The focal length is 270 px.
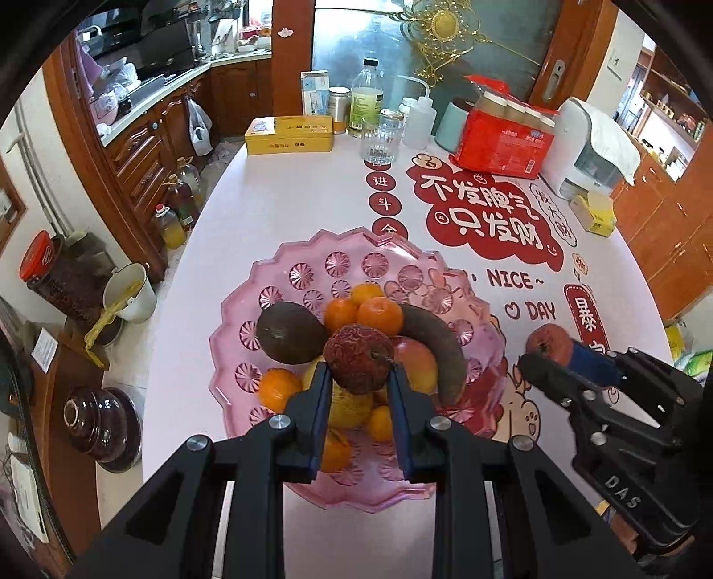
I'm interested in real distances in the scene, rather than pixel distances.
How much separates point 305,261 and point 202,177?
1.695 m

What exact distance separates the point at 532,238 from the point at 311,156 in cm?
48.1

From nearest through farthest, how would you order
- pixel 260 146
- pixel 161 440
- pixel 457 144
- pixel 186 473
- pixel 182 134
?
1. pixel 186 473
2. pixel 161 440
3. pixel 260 146
4. pixel 457 144
5. pixel 182 134

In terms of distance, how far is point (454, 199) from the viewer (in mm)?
477

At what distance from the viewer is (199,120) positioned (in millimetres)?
1240

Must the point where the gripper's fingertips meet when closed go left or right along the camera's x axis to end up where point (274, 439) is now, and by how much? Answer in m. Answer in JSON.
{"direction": "left", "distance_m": 0.023}

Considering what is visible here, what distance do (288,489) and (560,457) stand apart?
1.153ft

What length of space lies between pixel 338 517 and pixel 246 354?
19.1 centimetres

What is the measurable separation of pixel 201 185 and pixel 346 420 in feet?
5.793

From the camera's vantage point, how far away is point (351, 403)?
0.701ft

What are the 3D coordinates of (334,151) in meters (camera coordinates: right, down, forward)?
(-0.044, -0.321, 0.521)

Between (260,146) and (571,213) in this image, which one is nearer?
(260,146)

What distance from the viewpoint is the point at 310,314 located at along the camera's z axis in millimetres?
255

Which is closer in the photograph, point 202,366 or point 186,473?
point 186,473

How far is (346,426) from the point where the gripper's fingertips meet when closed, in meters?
0.110

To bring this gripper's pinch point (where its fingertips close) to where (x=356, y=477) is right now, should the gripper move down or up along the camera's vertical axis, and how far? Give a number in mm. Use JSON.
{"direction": "down", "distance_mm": 113}

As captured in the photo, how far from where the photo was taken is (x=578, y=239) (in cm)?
49.4

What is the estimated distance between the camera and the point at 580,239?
0.497 meters

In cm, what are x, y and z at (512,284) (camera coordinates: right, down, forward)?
(25.2, -2.8, 38.7)

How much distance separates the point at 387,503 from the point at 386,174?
52.1 centimetres

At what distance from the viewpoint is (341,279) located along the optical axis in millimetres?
317

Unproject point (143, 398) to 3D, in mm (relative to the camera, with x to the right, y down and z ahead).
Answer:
(-883, 404, 842)

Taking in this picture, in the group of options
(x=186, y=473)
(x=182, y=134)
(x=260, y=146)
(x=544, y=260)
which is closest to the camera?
(x=186, y=473)

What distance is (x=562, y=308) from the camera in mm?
377

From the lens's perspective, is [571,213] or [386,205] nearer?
[386,205]

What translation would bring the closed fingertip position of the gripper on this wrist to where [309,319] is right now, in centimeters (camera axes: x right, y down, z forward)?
(-4.2, -1.9, 12.0)

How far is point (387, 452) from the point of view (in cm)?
22.7
